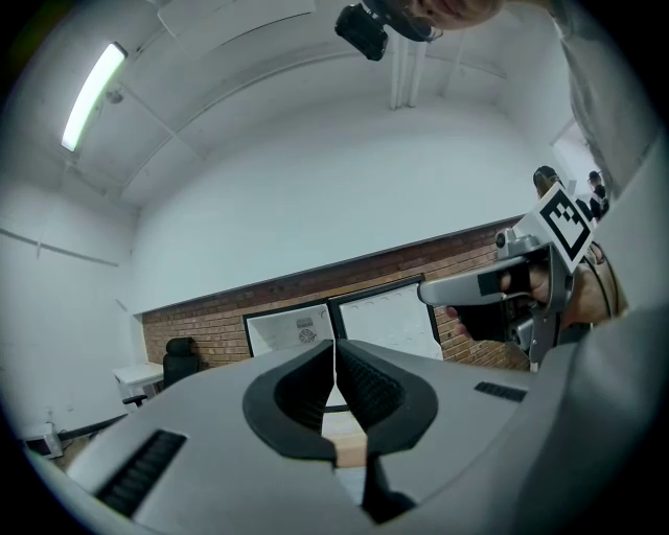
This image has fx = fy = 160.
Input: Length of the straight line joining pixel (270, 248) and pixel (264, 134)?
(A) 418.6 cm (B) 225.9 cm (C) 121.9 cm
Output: (C)
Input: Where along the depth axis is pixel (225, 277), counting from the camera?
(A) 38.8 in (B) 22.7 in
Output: (A)
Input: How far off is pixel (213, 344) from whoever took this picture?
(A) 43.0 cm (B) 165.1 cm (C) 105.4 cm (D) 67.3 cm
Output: (C)
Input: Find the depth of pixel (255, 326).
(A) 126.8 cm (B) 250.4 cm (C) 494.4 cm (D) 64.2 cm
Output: (D)
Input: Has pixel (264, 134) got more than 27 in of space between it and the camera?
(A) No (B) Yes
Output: (B)
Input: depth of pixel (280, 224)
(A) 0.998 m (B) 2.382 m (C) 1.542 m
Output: (A)
